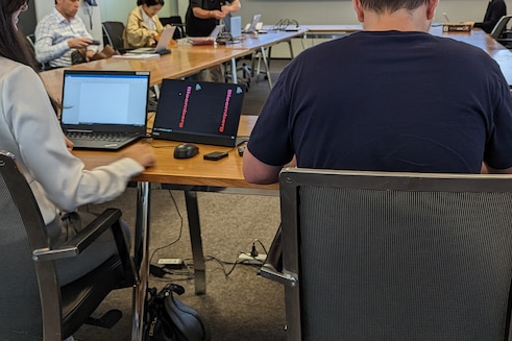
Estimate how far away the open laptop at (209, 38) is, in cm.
562.9
